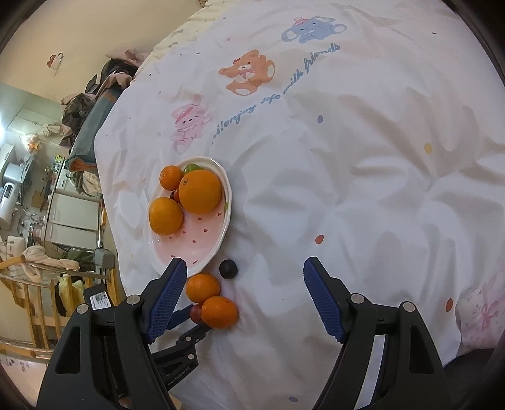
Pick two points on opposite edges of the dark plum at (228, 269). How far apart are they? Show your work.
Real span ≈ 2.6 cm
Endpoints: (225, 259), (231, 279)
Span in the image = √((231 − 225)² + (279 − 259)²) = 21 px
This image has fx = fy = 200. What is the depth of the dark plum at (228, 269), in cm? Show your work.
Distance from the camera = focal length × real span ÷ span in the image = 200 × 2.6 ÷ 21 = 24.8 cm
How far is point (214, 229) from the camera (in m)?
0.274
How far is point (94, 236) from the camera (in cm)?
199.2
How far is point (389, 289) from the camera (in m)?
0.118
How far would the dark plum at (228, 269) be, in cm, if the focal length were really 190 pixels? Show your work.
Distance from the camera = focal length × real span ÷ span in the image = 190 × 2.6 ÷ 21 = 23.5 cm
